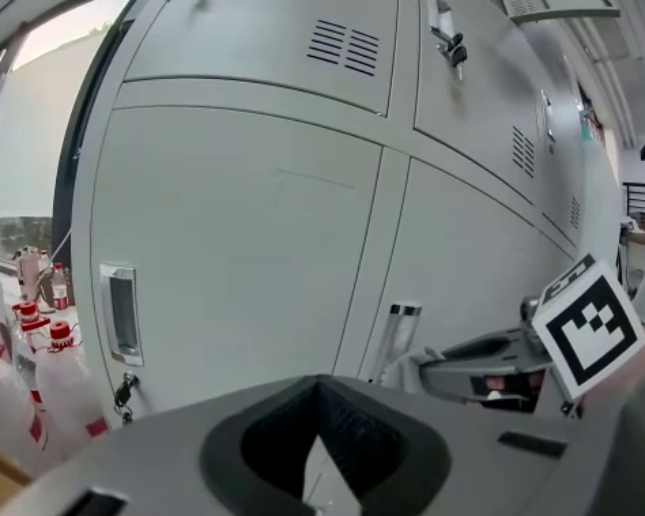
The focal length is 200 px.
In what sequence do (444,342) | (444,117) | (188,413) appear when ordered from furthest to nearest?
1. (444,342)
2. (444,117)
3. (188,413)

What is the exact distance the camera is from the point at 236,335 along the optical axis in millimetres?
170

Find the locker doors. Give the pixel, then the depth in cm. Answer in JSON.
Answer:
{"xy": [245, 244], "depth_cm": 16.3}

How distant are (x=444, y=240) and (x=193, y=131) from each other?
26.1 centimetres

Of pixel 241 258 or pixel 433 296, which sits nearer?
pixel 241 258

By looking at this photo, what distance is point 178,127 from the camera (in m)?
0.14

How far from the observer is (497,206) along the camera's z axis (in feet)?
0.72

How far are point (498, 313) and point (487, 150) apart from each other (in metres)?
0.23

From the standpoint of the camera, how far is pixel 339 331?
19.1cm

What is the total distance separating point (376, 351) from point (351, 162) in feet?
0.62

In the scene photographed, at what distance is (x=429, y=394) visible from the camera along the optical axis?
17.9 centimetres

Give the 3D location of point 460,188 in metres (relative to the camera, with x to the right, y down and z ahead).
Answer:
(0.153, -0.080, 0.203)

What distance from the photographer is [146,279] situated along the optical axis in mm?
146

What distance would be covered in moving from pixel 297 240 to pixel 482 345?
0.22 meters

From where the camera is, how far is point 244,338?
0.17 metres

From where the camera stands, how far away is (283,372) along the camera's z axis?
0.601 feet

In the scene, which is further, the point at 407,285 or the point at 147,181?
the point at 407,285

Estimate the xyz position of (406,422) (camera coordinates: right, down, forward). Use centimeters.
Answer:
(3.0, 5.7, 5.6)
